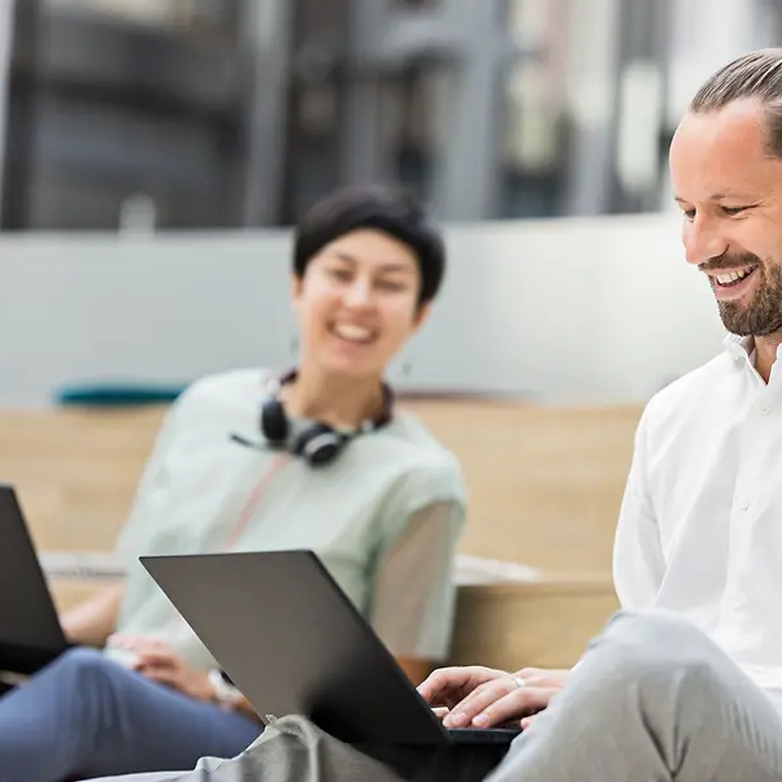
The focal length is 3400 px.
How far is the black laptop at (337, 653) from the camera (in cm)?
305.1
